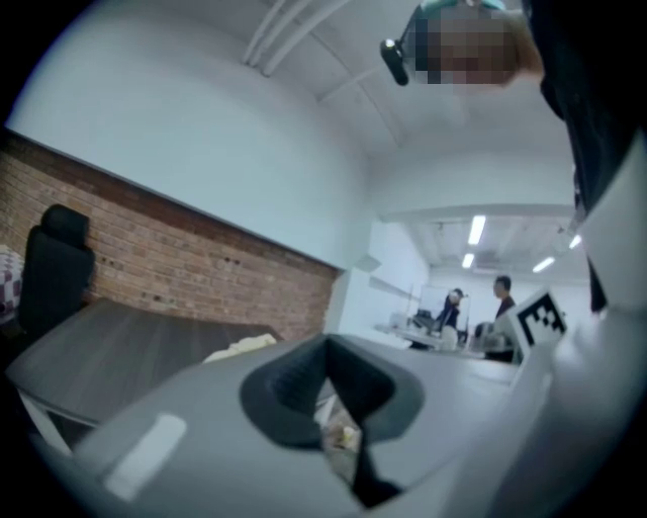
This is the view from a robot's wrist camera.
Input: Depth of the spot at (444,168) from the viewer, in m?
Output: around 1.217 meters
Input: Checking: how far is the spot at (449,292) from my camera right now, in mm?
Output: around 1952 millimeters
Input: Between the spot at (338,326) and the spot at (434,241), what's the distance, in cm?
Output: around 401.8 centimeters
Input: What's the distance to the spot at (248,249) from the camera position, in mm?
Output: around 1025 millimeters
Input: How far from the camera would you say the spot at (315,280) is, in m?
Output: around 1.501 meters
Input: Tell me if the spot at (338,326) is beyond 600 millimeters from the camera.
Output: yes
